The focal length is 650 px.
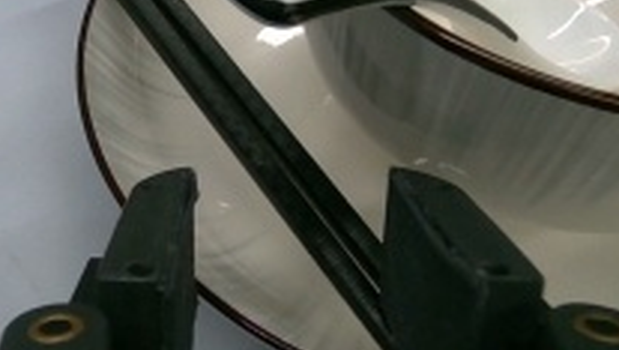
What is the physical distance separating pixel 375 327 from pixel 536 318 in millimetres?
30

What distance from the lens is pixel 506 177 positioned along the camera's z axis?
0.366 feet

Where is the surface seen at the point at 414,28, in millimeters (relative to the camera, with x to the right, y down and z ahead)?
(15, -22, 99)

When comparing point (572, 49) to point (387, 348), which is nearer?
point (387, 348)

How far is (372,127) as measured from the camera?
0.113m

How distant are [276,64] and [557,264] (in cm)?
8.7

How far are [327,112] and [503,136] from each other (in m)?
0.076

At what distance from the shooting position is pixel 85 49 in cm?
14.5

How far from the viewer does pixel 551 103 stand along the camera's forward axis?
0.096 m

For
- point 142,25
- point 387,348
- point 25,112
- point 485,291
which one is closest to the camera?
point 485,291

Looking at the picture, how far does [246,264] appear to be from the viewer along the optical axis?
141mm

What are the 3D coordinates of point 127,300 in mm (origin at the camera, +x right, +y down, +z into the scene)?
(-21, 14, 72)

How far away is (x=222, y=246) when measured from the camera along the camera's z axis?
0.143 metres

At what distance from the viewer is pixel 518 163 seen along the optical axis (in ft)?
0.352

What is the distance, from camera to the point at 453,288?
3.02 inches

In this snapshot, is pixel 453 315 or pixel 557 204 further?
pixel 557 204

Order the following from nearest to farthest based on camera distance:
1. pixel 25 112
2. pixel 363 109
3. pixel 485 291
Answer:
1. pixel 485 291
2. pixel 363 109
3. pixel 25 112

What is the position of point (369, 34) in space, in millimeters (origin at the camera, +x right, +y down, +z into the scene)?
(9, -23, 107)

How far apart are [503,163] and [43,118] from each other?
4.86 inches

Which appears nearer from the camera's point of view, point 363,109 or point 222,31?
point 363,109

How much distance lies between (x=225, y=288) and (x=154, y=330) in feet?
0.120

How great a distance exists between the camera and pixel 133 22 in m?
0.164

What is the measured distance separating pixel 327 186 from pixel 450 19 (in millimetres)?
32
